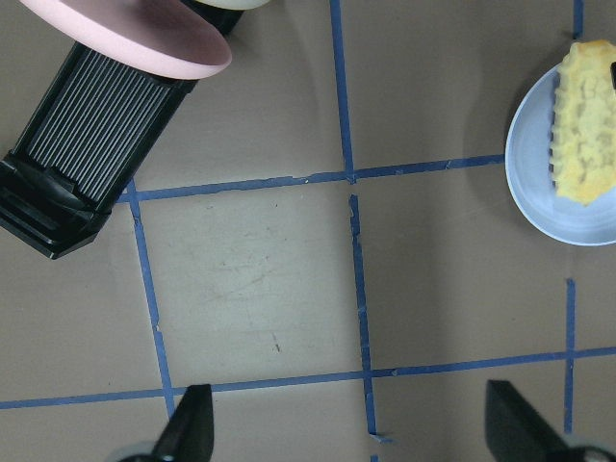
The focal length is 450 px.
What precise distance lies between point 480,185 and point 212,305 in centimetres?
33.1

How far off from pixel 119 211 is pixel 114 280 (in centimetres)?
8.2

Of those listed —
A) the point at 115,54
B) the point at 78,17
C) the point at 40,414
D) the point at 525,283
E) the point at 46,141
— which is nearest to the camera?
the point at 78,17

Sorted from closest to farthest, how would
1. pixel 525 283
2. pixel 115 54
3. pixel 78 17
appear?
pixel 78 17 → pixel 115 54 → pixel 525 283

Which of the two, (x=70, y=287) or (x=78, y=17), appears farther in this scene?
(x=70, y=287)

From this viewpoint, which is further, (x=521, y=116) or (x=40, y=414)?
(x=40, y=414)

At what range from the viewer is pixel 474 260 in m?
0.50

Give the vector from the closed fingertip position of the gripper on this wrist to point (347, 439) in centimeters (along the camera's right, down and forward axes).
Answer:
(3.2, 20.1, 39.2)

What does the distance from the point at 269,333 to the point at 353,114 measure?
267mm

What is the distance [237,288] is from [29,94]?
11.88 inches

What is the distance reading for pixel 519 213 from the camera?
19.41 inches

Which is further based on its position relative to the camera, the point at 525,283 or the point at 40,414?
the point at 40,414

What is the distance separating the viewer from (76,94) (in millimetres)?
437

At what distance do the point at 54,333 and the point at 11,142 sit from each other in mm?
222

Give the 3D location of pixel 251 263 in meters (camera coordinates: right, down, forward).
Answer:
(-0.069, 0.038, 0.506)

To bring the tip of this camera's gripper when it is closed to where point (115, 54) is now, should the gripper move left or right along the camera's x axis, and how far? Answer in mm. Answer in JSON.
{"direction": "left", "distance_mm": 140}

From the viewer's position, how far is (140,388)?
53.9cm

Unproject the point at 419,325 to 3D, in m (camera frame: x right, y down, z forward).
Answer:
(0.125, 0.112, 0.521)

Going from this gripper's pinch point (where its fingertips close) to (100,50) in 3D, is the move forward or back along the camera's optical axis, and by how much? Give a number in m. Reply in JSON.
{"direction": "forward", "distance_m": 0.127}

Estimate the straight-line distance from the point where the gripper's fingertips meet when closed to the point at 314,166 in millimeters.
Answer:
347

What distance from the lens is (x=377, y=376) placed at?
53.5cm

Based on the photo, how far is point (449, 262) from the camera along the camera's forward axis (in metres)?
0.51

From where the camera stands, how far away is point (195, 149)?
0.48 meters

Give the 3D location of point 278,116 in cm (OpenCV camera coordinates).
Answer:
(-3.6, -12.0, 47.2)

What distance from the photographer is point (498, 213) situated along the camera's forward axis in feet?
1.62

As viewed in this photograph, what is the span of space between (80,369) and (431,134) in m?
0.49

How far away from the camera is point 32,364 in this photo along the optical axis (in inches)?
21.00
